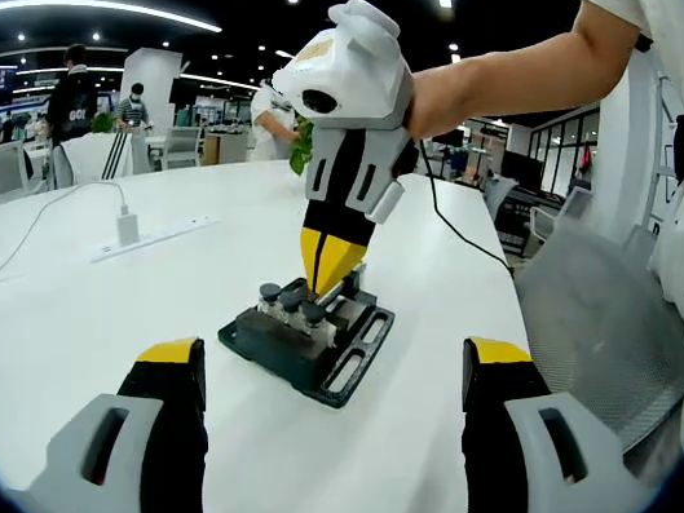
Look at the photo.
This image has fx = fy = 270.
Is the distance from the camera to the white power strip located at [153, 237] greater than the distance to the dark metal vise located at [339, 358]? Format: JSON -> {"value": true}
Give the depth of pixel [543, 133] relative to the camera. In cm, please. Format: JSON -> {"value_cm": 474.3}
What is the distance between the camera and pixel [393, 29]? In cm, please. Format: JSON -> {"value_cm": 11.5}
